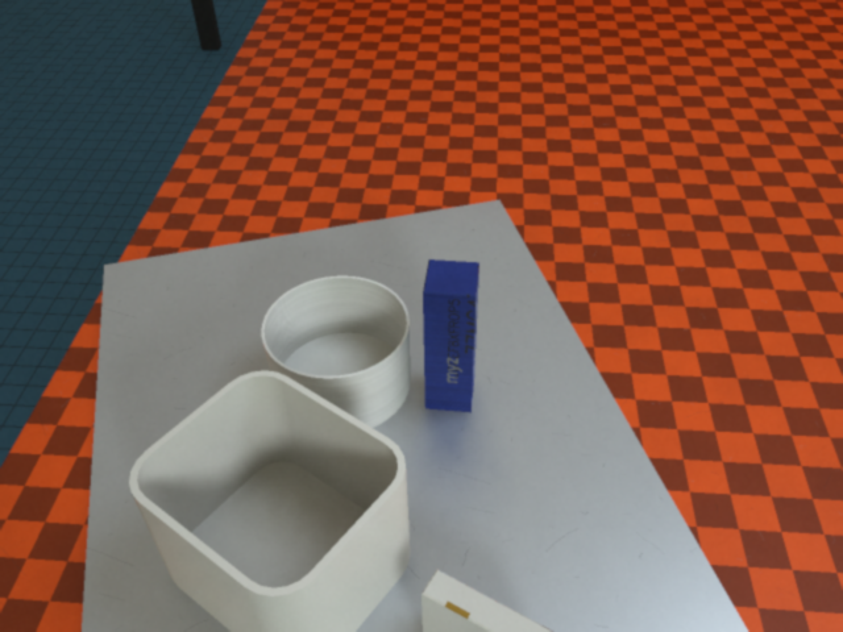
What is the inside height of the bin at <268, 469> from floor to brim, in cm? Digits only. 7.2
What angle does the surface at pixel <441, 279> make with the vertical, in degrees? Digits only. 90
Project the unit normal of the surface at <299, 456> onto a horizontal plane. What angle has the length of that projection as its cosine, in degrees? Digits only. 0
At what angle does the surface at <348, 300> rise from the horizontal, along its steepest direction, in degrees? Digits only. 89
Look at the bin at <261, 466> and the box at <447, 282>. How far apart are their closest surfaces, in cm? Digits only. 7.4
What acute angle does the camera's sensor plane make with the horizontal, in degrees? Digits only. 47
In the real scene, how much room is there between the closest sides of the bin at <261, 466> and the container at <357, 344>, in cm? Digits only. 2.2
